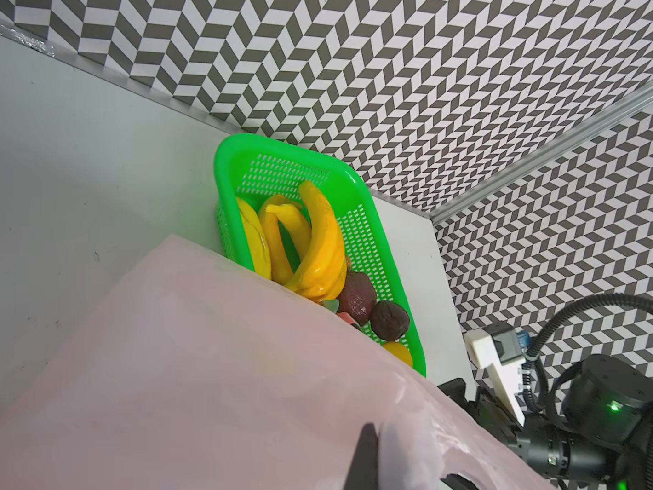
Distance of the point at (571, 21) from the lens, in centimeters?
approx. 43.8 centimeters

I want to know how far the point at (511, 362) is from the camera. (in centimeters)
approx. 27.5 centimeters

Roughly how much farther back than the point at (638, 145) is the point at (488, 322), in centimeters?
approx. 18.8 centimeters

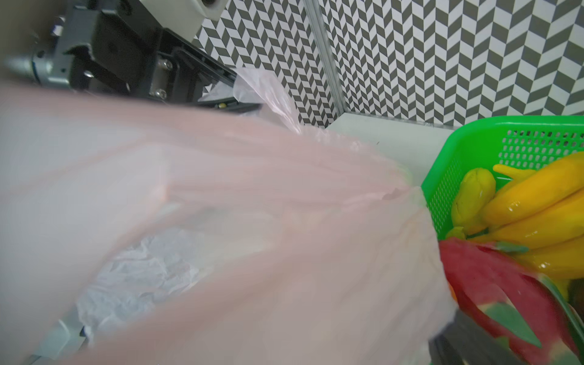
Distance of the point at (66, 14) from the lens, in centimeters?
approx. 12.2 centimeters

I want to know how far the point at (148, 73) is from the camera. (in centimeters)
approx. 14.5 centimeters

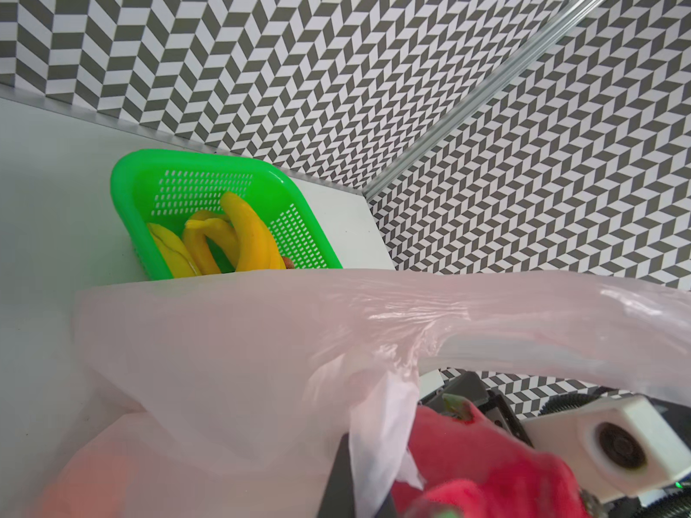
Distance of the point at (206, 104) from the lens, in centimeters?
approx. 48.7 centimeters

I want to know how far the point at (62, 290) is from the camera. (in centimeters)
approx. 30.2 centimeters

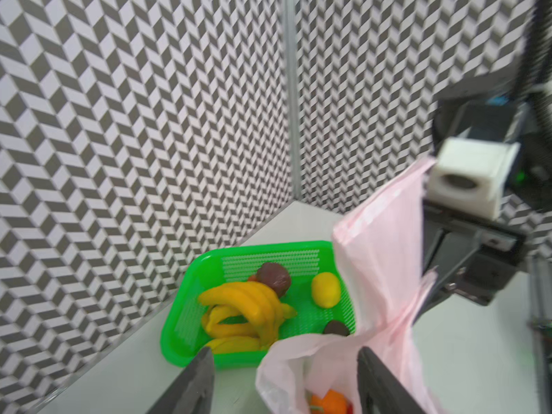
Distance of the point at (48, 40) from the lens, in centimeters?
approx. 36.2 centimeters

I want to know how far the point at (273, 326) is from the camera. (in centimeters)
approx. 43.6 centimeters

